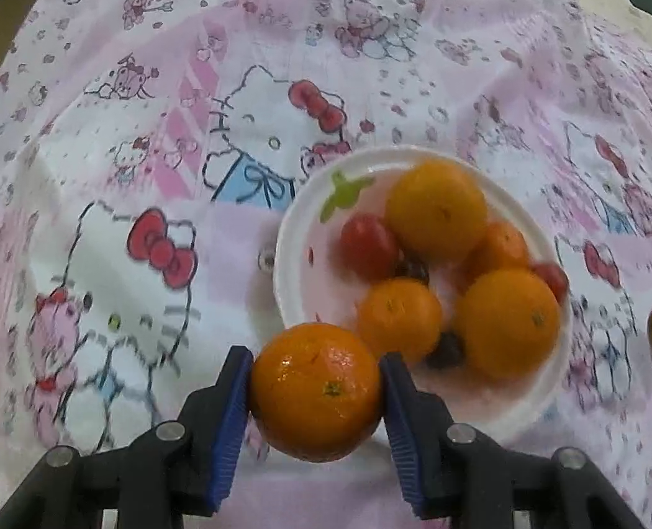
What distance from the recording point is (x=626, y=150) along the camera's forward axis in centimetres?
33.4

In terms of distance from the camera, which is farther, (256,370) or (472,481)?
(256,370)

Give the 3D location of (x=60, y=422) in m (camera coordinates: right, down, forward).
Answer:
(-0.128, 0.077, 0.141)

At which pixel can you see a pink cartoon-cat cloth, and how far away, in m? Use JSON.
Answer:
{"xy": [125, 250], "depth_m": 0.182}

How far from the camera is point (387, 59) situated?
315mm

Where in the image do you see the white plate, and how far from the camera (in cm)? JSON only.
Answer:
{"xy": [295, 238], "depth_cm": 20.7}

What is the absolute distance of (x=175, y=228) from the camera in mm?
197

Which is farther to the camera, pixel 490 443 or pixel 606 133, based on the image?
pixel 606 133

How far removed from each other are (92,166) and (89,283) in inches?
3.07

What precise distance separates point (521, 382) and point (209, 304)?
18.7cm

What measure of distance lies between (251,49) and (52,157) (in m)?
0.177

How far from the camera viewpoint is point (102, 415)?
149 millimetres

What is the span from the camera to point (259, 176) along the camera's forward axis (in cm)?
23.1

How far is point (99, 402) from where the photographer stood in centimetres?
15.1

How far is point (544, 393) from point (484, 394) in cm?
3.8

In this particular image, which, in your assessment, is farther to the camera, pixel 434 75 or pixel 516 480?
pixel 434 75

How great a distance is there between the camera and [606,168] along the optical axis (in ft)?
1.030

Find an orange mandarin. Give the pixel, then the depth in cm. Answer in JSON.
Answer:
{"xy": [316, 389], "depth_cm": 9.9}

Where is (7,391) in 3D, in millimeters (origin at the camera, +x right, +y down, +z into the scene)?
(-178, 72, 150)

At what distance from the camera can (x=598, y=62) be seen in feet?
1.121
